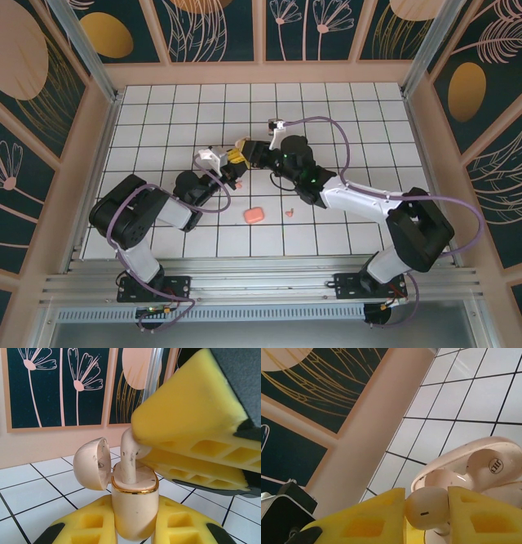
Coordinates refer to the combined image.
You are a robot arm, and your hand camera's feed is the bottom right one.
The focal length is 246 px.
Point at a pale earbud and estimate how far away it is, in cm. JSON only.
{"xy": [423, 507], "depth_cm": 8.5}
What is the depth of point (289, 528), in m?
0.116
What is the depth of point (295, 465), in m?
0.584
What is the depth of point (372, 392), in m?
0.689
